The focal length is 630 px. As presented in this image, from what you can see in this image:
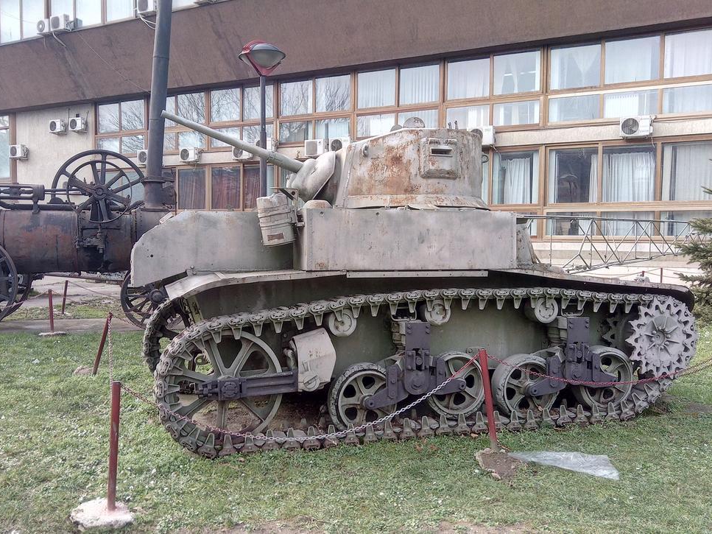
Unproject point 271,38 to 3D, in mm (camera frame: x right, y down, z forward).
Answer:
(-2373, -6380, 17497)

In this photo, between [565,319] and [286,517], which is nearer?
[286,517]

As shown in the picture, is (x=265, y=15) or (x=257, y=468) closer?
(x=257, y=468)

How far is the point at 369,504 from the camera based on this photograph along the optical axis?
4.84 metres

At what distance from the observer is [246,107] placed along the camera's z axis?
744 inches

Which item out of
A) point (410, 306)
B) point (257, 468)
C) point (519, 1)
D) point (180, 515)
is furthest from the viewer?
point (519, 1)

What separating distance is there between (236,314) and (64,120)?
61.1 ft

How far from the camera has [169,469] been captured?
5367 mm

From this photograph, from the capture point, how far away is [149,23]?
59.5 ft

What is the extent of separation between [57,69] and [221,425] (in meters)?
18.5

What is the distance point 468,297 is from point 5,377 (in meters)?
6.46

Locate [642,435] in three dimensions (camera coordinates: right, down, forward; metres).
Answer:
(2.93, 1.73, 6.62)

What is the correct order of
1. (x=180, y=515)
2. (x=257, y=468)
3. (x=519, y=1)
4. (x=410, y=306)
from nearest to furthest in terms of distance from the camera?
(x=180, y=515) < (x=257, y=468) < (x=410, y=306) < (x=519, y=1)

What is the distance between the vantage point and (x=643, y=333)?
7.19 m

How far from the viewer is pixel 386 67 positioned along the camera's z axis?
17.4 m

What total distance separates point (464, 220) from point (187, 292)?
2.86m

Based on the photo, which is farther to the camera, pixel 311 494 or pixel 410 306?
pixel 410 306

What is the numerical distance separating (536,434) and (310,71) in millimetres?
13851

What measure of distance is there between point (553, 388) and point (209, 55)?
15.2 meters

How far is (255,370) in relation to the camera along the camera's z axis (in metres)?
6.20

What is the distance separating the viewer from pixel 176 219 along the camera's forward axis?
6504 millimetres

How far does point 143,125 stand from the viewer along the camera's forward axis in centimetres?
2024

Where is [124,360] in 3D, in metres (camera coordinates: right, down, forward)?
(-3.63, 1.47, 9.72)
